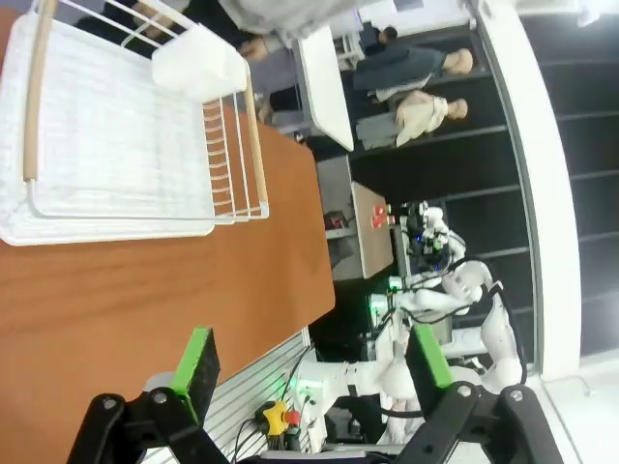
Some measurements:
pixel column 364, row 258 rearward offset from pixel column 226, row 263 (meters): 1.39
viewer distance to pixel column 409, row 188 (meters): 4.68
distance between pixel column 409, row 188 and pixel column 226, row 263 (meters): 4.35
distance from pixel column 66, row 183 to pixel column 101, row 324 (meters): 0.19
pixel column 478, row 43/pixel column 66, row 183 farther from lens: pixel column 478, row 43
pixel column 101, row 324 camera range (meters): 0.40
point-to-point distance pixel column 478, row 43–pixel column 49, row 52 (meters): 5.41
